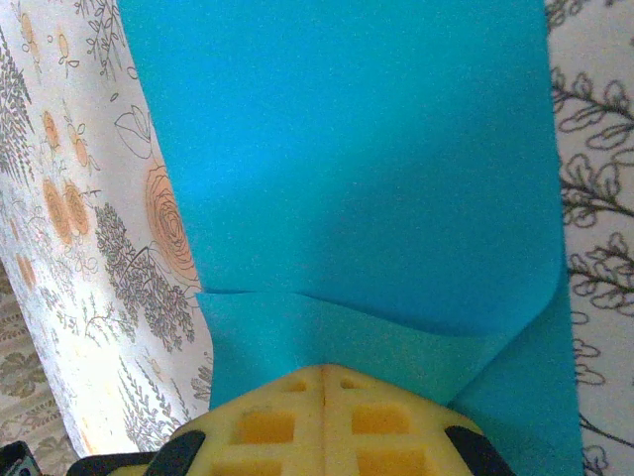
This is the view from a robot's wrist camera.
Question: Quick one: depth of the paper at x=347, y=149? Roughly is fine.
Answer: 0.07 m, roughly.

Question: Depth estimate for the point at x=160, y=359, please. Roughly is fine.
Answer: I'd estimate 0.17 m.

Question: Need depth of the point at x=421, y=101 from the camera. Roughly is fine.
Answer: Estimated at 0.06 m.

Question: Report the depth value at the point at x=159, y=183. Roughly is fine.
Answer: The camera is 0.12 m from the point at x=159, y=183.

